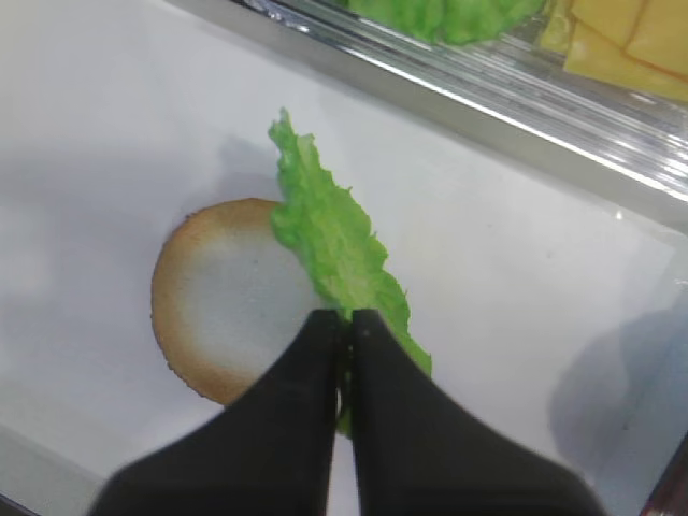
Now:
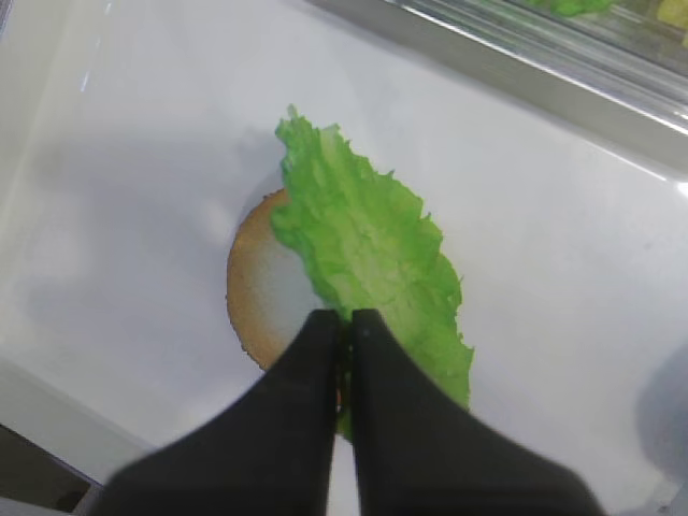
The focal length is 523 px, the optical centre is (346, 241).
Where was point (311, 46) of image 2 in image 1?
[232, 68]
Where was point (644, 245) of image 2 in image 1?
[549, 253]
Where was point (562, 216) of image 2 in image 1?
[474, 228]
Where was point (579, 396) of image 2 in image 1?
[497, 397]
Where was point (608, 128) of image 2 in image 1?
[511, 146]
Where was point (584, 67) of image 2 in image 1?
[483, 90]
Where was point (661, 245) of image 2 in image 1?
[564, 253]
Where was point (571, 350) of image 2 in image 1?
[487, 354]
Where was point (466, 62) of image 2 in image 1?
[379, 85]
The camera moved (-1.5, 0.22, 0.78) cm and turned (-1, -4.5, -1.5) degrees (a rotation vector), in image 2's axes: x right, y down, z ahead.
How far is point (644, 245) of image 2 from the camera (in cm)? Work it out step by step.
Same point in image 1: (549, 253)
Lens distortion: small
Without the rotation = (549, 253) rotated by (1, 4.5, 1.5) degrees = (597, 250)
Disparity in x = 597 - 644 = -47 px
Pixels from centre = 597 - 346 = 251 px
Depth = (focal length × move right - pixels from centre × move ahead) / disparity = (523 × (-1.5) - 251 × 0.78) / (-47) = (-784.5 - 195.78) / (-47) = -980.28 / (-47) = 20.9 cm
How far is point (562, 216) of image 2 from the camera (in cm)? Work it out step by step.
Same point in image 1: (474, 228)
Lens distortion: small
Without the rotation = (474, 228) rotated by (1, 4.5, 1.5) degrees = (519, 222)
Disparity in x = 519 - 562 = -43 px
Pixels from centre = 519 - 346 = 173 px
Depth = (focal length × move right - pixels from centre × move ahead) / disparity = (523 × (-1.5) - 173 × 0.78) / (-43) = (-784.5 - 134.94) / (-43) = -919.44 / (-43) = 21.4 cm
